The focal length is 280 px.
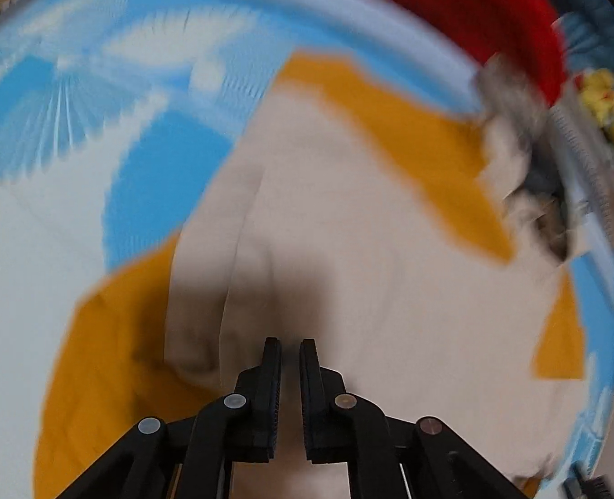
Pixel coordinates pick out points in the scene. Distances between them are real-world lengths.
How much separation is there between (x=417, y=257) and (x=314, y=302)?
0.261ft

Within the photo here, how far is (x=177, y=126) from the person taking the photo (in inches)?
6.54

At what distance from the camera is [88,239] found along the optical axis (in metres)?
0.128

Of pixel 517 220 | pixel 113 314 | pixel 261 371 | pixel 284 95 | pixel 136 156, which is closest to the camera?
pixel 261 371

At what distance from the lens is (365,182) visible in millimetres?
175

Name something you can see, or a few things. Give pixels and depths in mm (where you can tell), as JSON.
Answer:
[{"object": "blue-and-white patterned bed cover", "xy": [20, 220]}, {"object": "orange cloth", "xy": [110, 356], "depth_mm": 109}]

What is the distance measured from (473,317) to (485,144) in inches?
6.35

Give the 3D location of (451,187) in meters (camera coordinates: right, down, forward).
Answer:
(0.114, -0.051, 0.195)

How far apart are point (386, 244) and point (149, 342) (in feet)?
0.477

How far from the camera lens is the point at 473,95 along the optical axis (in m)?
0.302

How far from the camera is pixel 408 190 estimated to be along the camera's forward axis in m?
0.185

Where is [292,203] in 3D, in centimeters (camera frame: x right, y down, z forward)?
(-0.8, -2.6, 15.6)

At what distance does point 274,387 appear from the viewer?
8.5 cm

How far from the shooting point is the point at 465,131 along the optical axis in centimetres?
23.2

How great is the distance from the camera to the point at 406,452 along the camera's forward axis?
0.060 m

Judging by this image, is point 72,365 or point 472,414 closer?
point 72,365

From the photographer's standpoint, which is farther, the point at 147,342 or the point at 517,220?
the point at 517,220

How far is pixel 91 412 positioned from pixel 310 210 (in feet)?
0.561
